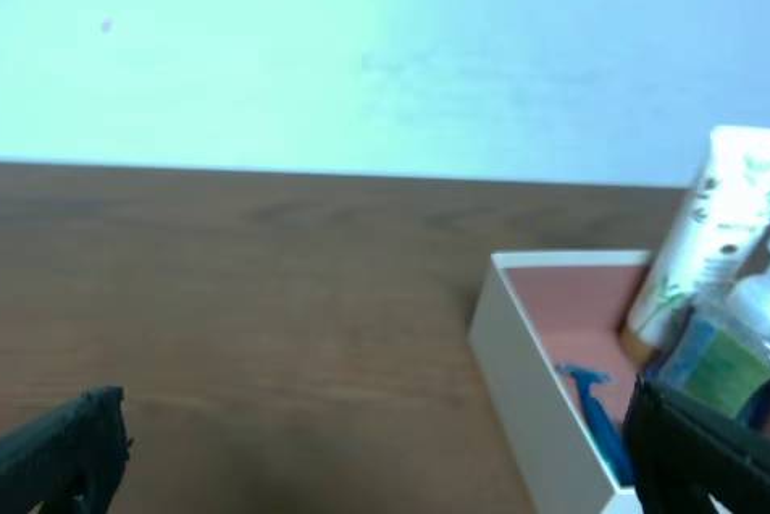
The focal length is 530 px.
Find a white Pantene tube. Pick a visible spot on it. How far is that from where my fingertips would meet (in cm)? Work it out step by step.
Where the fingertips would meet: pixel (360, 410), depth: about 9.5 cm
White Pantene tube: pixel (761, 159), depth: about 34.2 cm
Ahead = object depth - fingertip depth = 34.2 - 9.5 = 24.7 cm
Right of the fingertips: about 26.1 cm
Down from the fingertips: about -7.7 cm
Total distance = sqrt(ahead^2 + right^2 + down^2) = sqrt(24.7^2 + 26.1^2 + (-7.7)^2) = 36.8 cm
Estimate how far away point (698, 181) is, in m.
0.366
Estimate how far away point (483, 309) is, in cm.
42.1
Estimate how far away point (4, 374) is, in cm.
38.6
